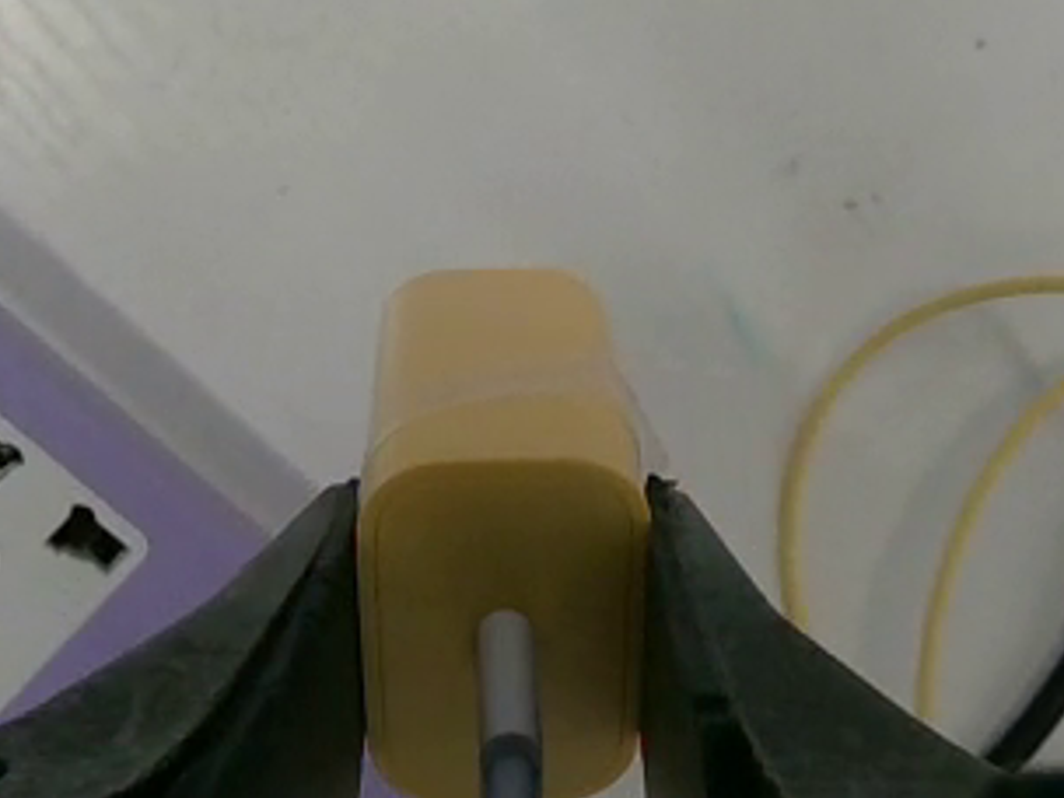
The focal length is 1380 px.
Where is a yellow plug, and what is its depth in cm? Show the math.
Position in the image: (502, 502)
Endpoints: (358, 537), (645, 537)
Apparent size = 645 - 358 = 287 px
Real size ~ 2.6 cm
Distance = focal length * real size / apparent size = 1380 * 2.6 / 287 = 12.5 cm
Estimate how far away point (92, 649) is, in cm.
19.2
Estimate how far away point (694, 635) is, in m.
0.102
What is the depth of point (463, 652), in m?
0.102
